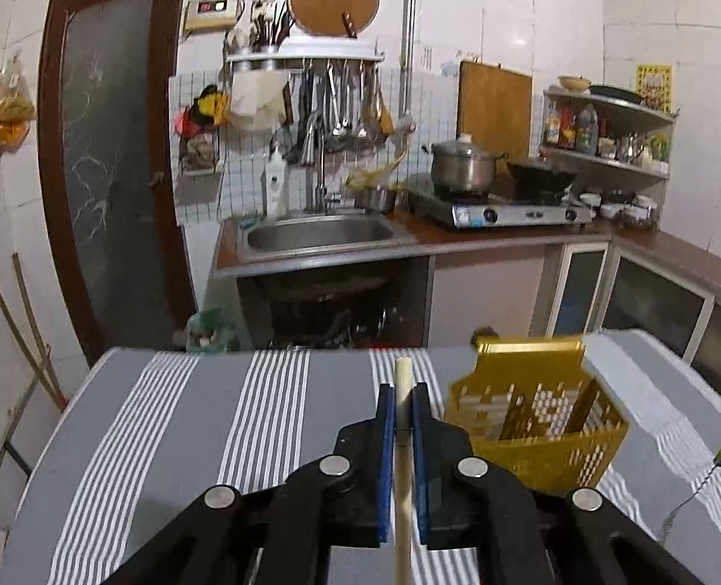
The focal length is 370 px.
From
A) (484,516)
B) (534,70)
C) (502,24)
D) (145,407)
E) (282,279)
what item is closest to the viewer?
(484,516)

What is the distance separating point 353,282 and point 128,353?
71.1cm

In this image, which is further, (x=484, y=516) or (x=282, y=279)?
(x=282, y=279)

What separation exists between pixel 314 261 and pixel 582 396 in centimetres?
75.0

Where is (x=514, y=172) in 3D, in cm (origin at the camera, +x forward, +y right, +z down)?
(137.3, 62.8, -50.6)

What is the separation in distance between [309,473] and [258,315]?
1053 millimetres

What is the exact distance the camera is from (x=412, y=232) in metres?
1.157

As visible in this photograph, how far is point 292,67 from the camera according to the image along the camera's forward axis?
1147mm

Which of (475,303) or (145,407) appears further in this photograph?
(475,303)

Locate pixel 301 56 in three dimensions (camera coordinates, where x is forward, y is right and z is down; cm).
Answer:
(111.8, -23.6, -84.8)

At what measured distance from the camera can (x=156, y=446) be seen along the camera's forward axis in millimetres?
363

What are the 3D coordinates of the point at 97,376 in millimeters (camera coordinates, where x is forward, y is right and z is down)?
(461, -420, 125)

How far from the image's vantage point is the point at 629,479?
0.296m

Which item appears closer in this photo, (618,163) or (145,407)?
(145,407)

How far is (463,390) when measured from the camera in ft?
0.993

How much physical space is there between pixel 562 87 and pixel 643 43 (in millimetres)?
701

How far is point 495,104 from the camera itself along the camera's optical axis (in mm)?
1489

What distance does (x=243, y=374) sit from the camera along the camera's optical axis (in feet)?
1.623

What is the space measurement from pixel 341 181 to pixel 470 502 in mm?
1442

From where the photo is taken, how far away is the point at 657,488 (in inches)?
10.71

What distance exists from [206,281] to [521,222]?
4.143ft

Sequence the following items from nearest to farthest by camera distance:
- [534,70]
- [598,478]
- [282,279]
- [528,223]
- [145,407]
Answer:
[598,478]
[145,407]
[282,279]
[528,223]
[534,70]

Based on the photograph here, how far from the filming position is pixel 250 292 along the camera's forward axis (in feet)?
3.352
